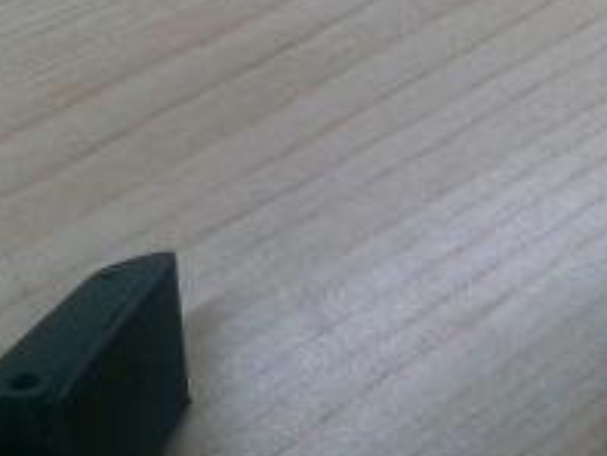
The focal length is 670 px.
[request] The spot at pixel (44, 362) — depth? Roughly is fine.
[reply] The depth is 7 cm.
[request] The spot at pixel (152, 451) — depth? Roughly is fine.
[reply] The depth is 8 cm.
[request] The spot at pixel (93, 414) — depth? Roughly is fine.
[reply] The depth is 7 cm.
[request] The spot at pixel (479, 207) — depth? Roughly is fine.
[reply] The depth is 12 cm.
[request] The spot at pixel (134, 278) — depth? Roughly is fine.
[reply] The depth is 9 cm.
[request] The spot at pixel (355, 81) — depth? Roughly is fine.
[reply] The depth is 13 cm.
